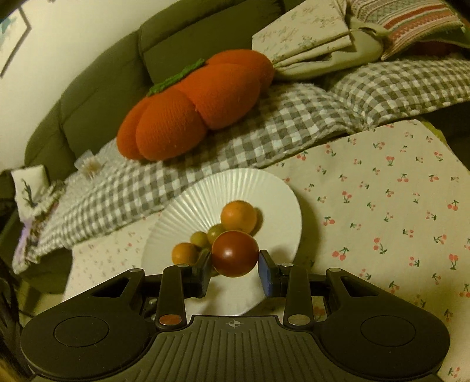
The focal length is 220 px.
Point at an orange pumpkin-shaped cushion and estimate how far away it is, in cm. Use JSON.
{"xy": [170, 127], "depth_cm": 32.0}
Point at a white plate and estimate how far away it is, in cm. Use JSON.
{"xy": [196, 210], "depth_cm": 31.5}
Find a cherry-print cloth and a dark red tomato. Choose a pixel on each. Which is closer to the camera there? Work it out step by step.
Cherry-print cloth: pixel (384, 200), depth ≈ 21.4 cm
Dark red tomato: pixel (235, 251), depth ≈ 13.4 cm
Depths: 13.4 < 21.4
Answer: dark red tomato
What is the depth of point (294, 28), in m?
0.40
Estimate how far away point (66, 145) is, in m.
0.88
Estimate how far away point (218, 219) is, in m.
0.30
